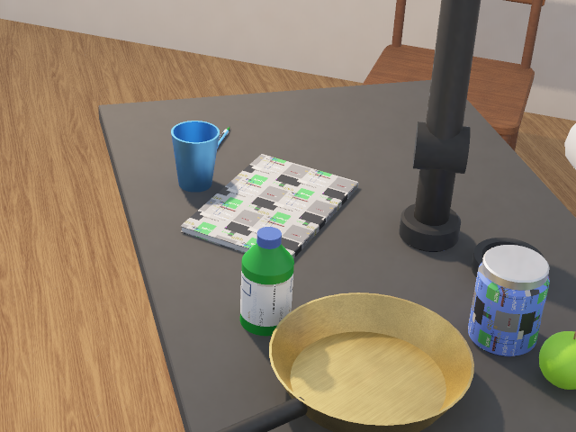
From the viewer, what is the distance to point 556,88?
379.8 cm

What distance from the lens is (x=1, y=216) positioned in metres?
3.124

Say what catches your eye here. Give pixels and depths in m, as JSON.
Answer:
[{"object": "jar", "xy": [508, 300], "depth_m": 1.282}, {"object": "bottle", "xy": [265, 283], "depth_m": 1.301}]

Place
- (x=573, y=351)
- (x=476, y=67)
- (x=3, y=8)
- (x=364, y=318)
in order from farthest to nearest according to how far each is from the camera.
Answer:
(x=3, y=8) > (x=476, y=67) > (x=364, y=318) > (x=573, y=351)

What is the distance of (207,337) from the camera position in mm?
1337

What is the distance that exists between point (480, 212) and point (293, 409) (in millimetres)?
575

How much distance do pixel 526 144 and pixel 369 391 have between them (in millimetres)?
2552

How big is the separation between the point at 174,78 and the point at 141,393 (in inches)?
67.96

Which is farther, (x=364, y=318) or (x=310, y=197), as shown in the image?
(x=310, y=197)

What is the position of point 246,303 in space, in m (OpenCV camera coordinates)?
(-0.052, 0.109, 1.332)

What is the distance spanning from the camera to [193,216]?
5.092 feet

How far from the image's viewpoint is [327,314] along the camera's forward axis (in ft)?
4.408

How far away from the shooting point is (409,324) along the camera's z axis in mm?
1342

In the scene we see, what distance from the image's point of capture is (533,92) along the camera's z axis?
3.831m

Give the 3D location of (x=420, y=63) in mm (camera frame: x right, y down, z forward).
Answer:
(380, -436, 3066)

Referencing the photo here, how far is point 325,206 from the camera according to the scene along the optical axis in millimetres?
1593

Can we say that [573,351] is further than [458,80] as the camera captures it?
No

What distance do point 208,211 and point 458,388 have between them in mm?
497
